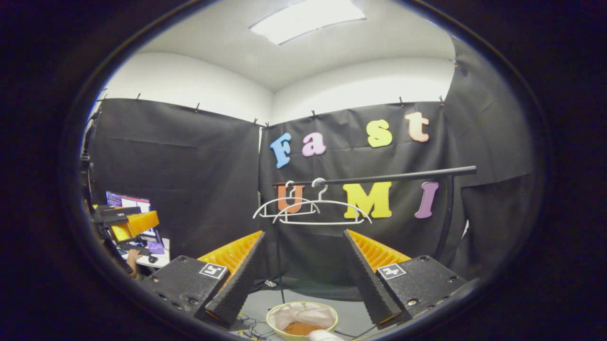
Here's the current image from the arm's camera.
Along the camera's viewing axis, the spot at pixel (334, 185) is 105.2 cm out.
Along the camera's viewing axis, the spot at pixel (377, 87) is 123.5 cm out.
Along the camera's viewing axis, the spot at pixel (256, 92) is 195.2 cm out.
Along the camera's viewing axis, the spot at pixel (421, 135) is 79.5 cm out.
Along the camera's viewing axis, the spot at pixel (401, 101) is 88.6 cm out.
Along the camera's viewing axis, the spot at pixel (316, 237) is 102.8 cm out.
